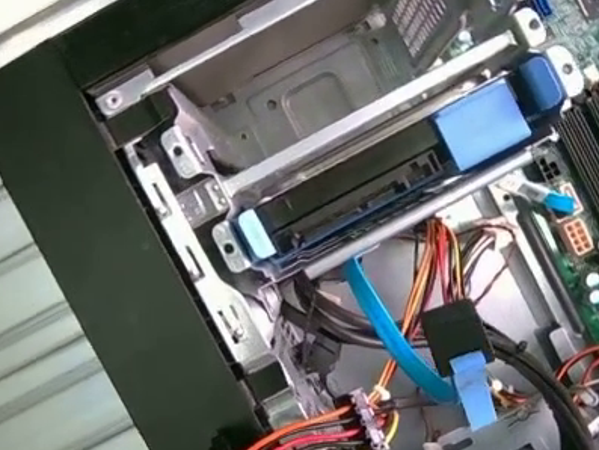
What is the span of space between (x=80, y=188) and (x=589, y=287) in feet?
0.92

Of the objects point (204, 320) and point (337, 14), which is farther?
point (337, 14)

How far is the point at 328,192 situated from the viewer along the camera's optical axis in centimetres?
20.1

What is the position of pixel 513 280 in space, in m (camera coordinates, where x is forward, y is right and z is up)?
(0.347, 0.125, -0.032)

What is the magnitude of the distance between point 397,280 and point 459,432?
92 mm

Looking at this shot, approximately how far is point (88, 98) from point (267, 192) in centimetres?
6.6

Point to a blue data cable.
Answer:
(400, 343)

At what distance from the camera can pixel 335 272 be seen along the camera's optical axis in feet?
1.07

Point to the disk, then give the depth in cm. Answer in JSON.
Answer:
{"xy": [377, 188], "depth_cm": 20.2}

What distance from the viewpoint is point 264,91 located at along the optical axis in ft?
1.14

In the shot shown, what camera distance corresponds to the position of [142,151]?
0.635ft

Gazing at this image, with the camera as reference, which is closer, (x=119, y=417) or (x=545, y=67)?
(x=545, y=67)

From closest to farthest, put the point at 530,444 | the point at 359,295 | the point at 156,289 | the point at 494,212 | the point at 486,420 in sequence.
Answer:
the point at 486,420 < the point at 156,289 < the point at 359,295 < the point at 530,444 < the point at 494,212

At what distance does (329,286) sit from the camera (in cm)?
35.2

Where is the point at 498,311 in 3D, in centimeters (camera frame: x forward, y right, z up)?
(34.8, 11.7, -5.1)

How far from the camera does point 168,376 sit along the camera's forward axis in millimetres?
185

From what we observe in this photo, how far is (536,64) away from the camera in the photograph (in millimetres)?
188

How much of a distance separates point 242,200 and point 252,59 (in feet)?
0.39

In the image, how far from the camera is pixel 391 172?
201mm
